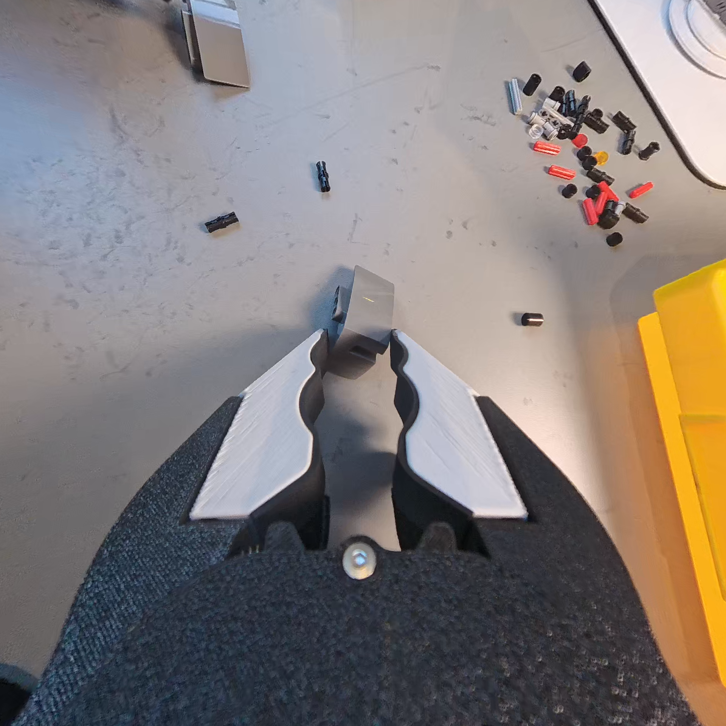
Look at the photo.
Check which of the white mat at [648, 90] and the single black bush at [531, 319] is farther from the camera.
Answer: the white mat
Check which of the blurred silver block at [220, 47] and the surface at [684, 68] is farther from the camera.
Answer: the surface at [684, 68]
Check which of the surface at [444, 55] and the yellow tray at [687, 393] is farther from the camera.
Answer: the surface at [444, 55]
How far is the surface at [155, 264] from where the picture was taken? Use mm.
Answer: approx. 151 millimetres
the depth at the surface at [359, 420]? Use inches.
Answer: approx. 6.0 inches
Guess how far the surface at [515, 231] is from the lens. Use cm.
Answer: approx. 18.2 centimetres
